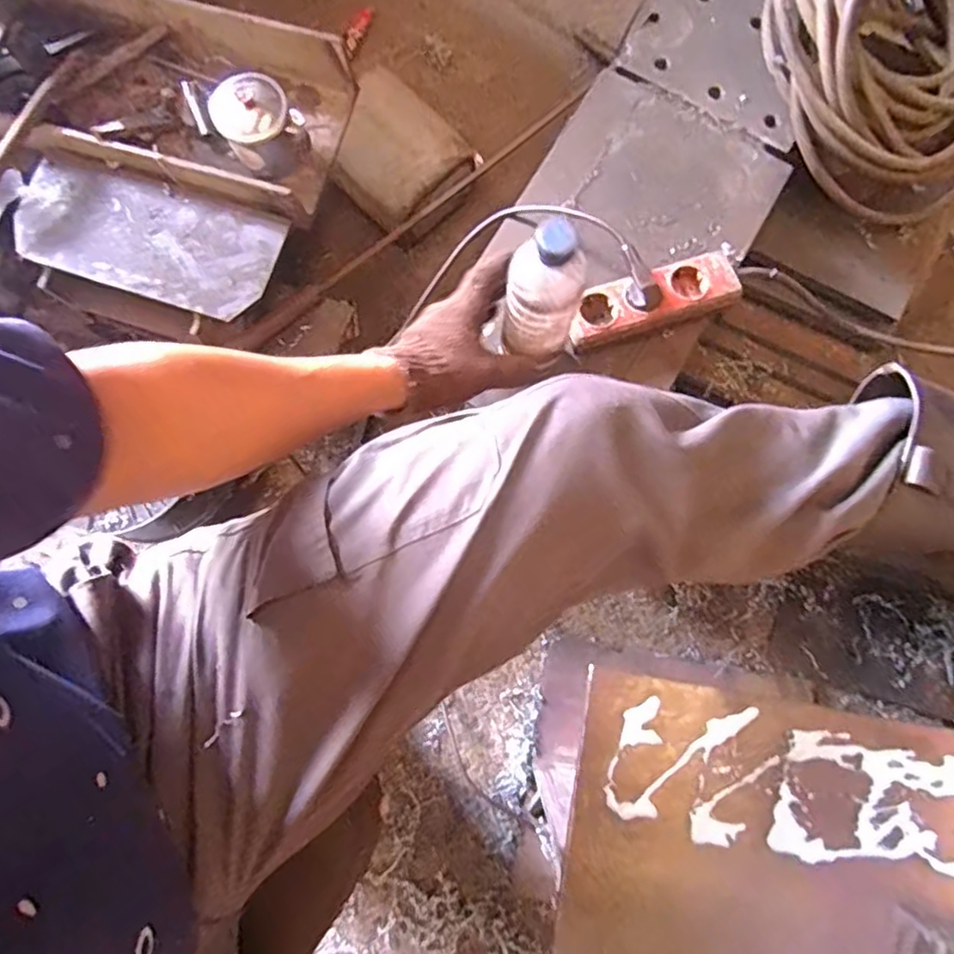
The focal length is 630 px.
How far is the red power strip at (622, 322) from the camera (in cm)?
66.5
